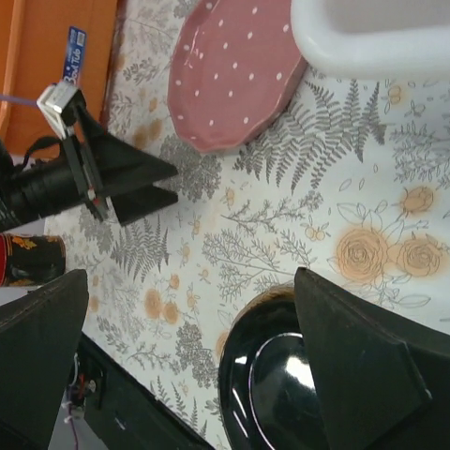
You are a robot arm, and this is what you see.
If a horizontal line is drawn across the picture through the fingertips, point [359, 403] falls below it.
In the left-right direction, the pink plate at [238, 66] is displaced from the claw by 46 mm right.
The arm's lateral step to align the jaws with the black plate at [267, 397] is 63 mm right.
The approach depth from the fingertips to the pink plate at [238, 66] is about 296 mm.
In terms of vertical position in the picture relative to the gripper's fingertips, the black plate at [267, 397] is further down.
